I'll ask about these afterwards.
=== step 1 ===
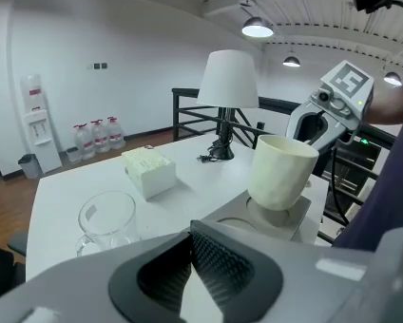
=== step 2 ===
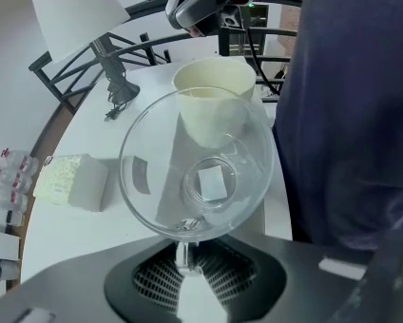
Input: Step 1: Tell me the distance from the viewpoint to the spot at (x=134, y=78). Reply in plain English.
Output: The distance from the camera to the spot at (x=134, y=78) is 210.2 centimetres.
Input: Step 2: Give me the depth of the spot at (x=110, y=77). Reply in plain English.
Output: The spot at (x=110, y=77) sits 31.9 centimetres from the camera.
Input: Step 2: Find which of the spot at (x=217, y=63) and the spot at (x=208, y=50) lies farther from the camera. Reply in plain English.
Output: Of the spot at (x=217, y=63) and the spot at (x=208, y=50), the camera is farther from the spot at (x=208, y=50).
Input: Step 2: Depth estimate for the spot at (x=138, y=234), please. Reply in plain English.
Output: The distance from the camera to the spot at (x=138, y=234) is 20.9 centimetres.
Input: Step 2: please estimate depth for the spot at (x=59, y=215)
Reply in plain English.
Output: Looking through the camera, the spot at (x=59, y=215) is about 22.5 centimetres away.
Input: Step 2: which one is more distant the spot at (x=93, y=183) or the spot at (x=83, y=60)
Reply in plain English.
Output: From the camera's viewpoint, the farther of the spot at (x=93, y=183) and the spot at (x=83, y=60) is the spot at (x=83, y=60).
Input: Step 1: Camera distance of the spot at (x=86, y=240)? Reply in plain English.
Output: Looking through the camera, the spot at (x=86, y=240) is about 13.7 centimetres away.
